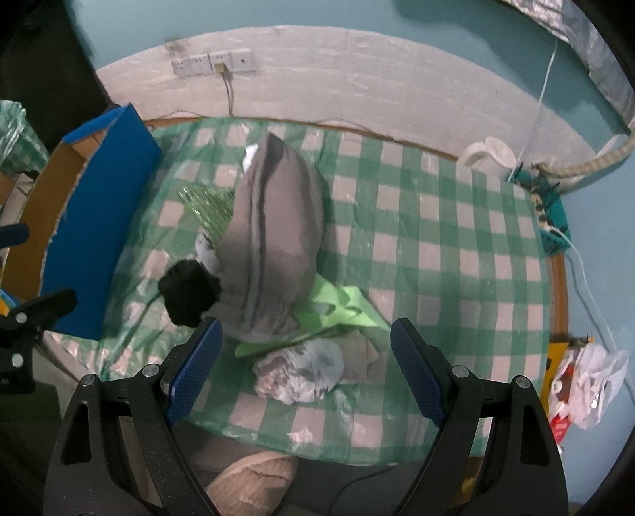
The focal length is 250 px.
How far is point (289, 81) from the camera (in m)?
0.64
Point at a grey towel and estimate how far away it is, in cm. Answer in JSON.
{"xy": [272, 239], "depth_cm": 20.0}
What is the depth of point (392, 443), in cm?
17.7
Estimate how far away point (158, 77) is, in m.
0.63
